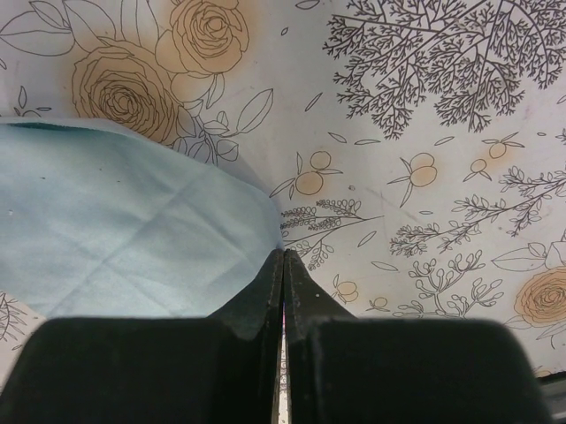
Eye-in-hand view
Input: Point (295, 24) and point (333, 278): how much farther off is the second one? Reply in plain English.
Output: Just about 52mm.
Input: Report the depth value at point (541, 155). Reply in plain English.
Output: Looks like 141mm.
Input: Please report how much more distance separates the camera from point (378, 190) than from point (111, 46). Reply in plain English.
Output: My estimate is 27mm.
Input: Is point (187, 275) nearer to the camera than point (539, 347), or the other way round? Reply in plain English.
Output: Point (187, 275) is nearer the lens.
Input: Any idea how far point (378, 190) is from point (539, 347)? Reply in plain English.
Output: My estimate is 144mm.
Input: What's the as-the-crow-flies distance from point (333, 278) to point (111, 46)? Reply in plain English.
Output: roughly 134mm
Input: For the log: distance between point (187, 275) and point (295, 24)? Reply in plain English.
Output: Estimated: 118mm.
